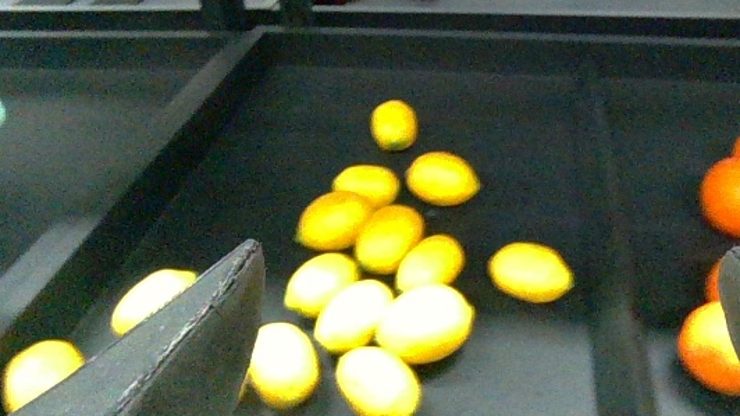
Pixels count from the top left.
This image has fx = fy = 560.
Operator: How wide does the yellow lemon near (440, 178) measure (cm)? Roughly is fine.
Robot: 9
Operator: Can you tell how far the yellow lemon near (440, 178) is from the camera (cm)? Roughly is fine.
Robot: 68
